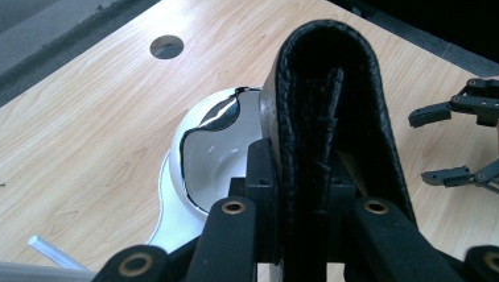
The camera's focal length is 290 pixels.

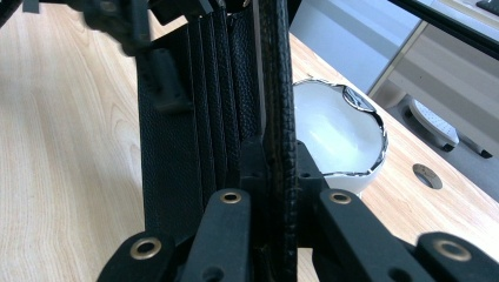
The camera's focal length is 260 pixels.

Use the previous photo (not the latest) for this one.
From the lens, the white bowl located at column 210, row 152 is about 305 mm away.
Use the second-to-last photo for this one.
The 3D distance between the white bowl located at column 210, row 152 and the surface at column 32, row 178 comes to 210 mm.
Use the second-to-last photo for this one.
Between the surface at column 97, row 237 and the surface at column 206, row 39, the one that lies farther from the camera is the surface at column 206, row 39.
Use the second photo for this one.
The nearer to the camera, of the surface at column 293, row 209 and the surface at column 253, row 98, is the surface at column 293, row 209.
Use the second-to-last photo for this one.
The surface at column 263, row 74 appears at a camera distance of 406 mm.
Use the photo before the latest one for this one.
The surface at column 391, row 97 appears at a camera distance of 392 mm.
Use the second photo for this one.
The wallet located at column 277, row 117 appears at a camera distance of 76 mm.
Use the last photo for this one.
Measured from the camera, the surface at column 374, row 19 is 1283 mm away.
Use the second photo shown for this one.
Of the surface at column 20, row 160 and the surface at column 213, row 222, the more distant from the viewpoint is the surface at column 20, row 160.
